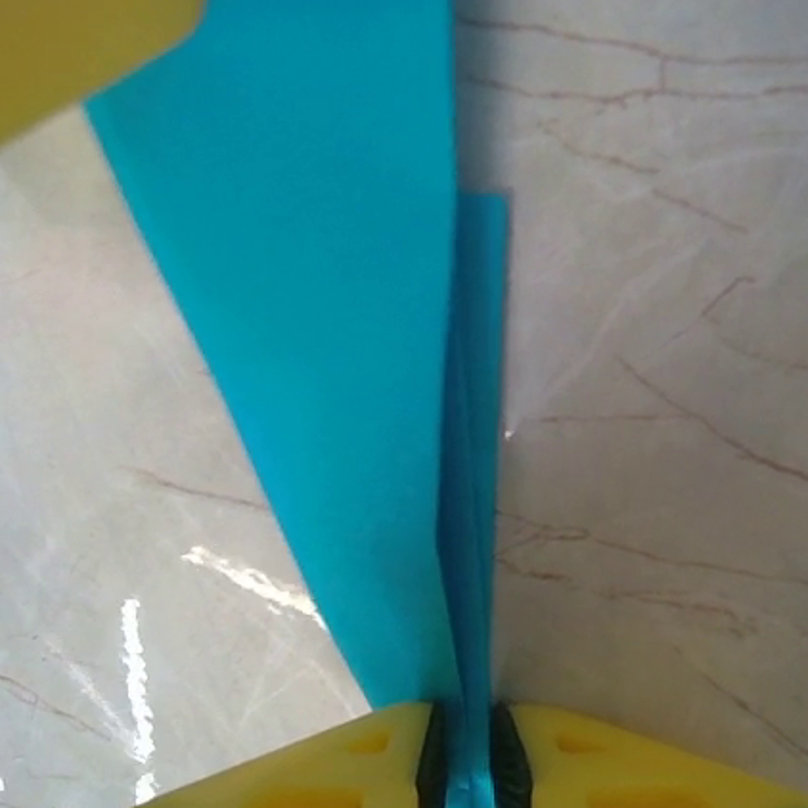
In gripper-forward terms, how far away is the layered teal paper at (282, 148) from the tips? Approximately 0.8 cm.
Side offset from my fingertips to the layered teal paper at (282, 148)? I'd say 1.8 cm to the left.
